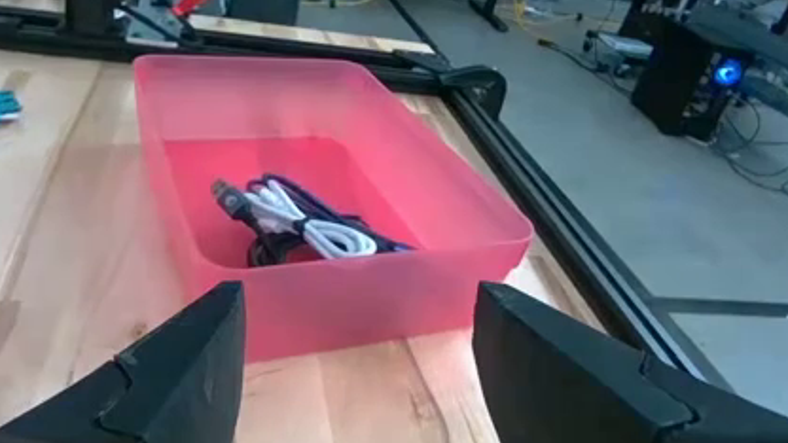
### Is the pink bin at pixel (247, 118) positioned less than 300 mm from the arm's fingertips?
no

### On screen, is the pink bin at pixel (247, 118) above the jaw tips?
yes

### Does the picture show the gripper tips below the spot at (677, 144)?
yes

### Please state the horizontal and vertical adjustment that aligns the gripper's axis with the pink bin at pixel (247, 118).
left 66 mm, then down 50 mm

